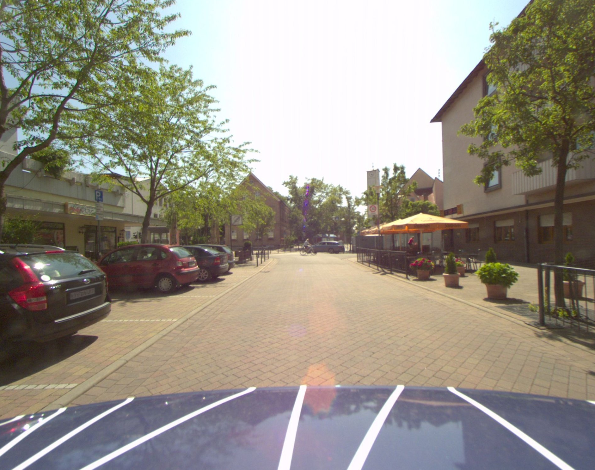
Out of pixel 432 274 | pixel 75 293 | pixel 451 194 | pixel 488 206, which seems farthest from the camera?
pixel 451 194

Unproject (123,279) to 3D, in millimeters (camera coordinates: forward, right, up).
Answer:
(8609, -5125, -1324)

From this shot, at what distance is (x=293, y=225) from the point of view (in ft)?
170

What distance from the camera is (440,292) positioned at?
8.14 m

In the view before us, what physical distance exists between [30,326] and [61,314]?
335 mm

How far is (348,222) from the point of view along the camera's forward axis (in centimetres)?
4206

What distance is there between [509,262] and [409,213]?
7.99m

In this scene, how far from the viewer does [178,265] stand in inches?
348

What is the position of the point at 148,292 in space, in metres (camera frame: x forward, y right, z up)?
(9.86, -5.04, -1.96)

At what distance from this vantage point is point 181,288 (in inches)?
342

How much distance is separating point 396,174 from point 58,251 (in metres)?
22.3

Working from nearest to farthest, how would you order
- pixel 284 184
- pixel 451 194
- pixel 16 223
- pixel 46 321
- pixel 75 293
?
pixel 46 321
pixel 75 293
pixel 16 223
pixel 451 194
pixel 284 184

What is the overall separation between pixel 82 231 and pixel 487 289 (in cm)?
1953

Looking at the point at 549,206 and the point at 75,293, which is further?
the point at 549,206

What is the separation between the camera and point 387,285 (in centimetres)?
991

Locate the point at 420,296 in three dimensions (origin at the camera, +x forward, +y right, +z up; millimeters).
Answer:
(8031, 3520, -1748)

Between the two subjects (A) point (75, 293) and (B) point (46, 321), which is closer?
(B) point (46, 321)

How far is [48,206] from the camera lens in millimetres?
12428

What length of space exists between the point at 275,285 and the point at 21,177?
41.9ft

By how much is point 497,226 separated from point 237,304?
659 inches

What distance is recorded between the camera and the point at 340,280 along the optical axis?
11.2m

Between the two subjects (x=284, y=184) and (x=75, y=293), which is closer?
(x=75, y=293)

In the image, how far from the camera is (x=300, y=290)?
30.7 ft
